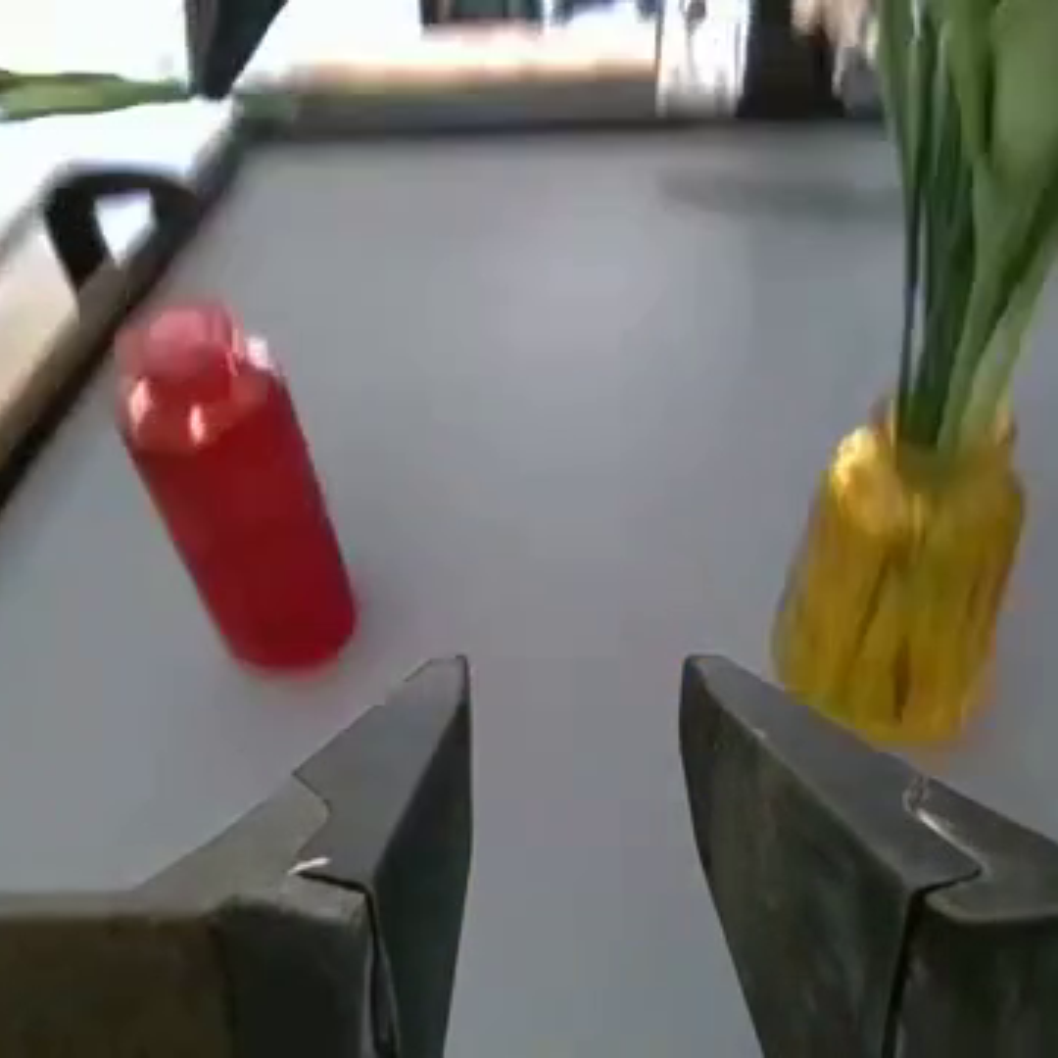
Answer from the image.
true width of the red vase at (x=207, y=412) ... 1.9 in
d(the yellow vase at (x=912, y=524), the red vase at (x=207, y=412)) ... 7.9 in
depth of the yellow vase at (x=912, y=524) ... 10.1 in
